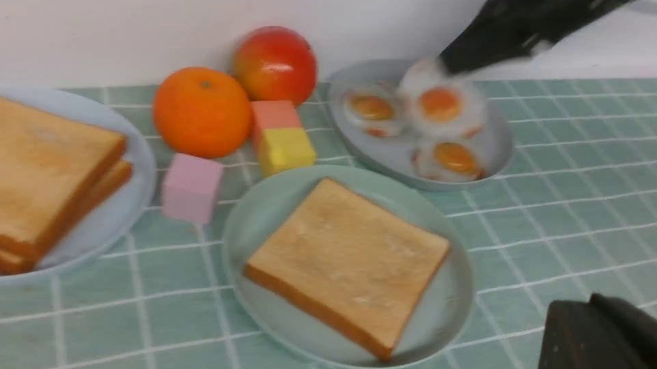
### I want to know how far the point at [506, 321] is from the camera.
~48.3 centimeters

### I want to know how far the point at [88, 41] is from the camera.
~52.3 centimeters

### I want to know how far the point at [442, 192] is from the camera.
~58.6 centimeters

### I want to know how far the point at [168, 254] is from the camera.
~44.7 centimeters

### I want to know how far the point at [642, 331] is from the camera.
~9.7 centimeters

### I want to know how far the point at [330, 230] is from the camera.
~45.6 centimeters

